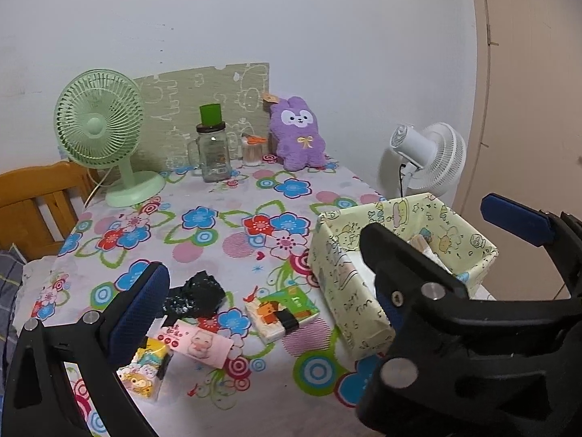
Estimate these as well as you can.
After a left-right mirror of this image, would the green desk fan sit in the left or right half?
right

If you could just squeeze the pink packet located at (208, 348) through an opening, would the purple plush rabbit make it through that same opening?
no

Would it be false to say the pink packet located at (208, 348) is to the left of the green desk fan from the camera's view?
yes

If the only one of the purple plush rabbit and the pink packet located at (208, 348) left unmoved is the one nearest the lens, is the purple plush rabbit left unmoved?
no

Which of the pink packet located at (208, 348) or the purple plush rabbit would leave more free room in a box after being packed?
the pink packet

